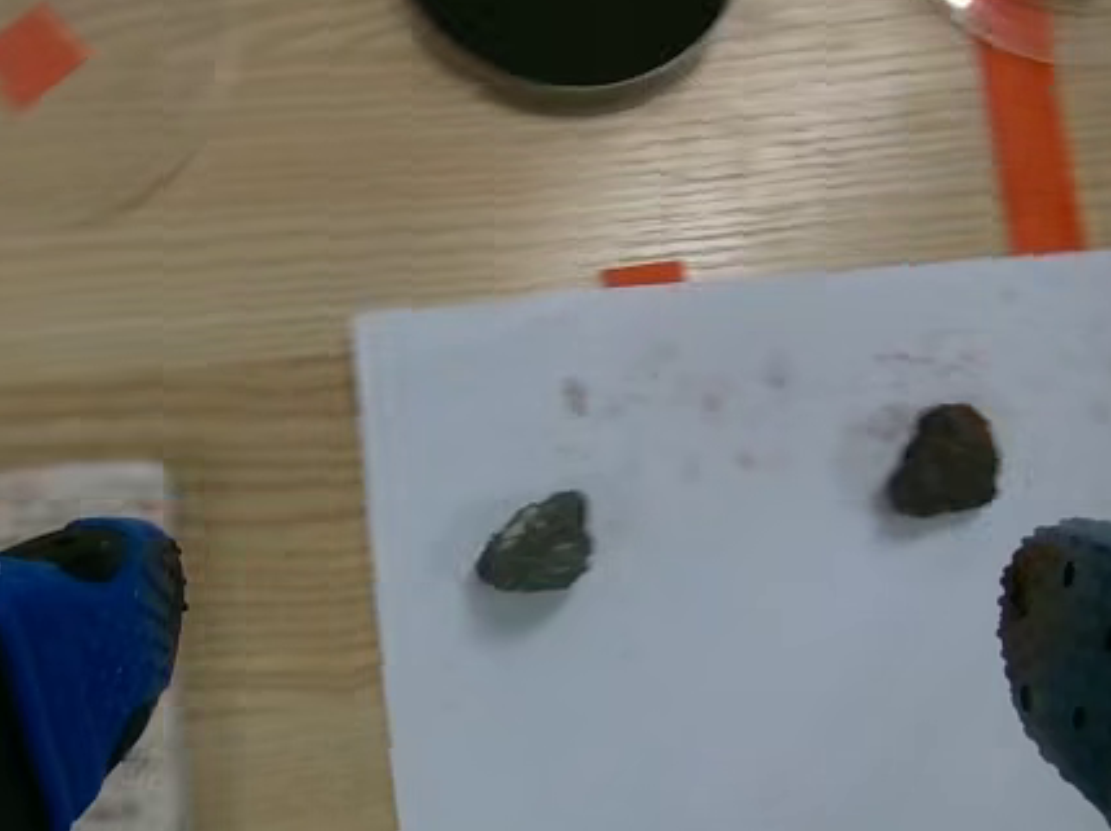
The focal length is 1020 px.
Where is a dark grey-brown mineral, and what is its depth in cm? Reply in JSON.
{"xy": [542, 547], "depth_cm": 22.0}
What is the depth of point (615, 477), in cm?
23.9
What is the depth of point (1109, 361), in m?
0.248
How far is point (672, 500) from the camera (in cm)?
23.9
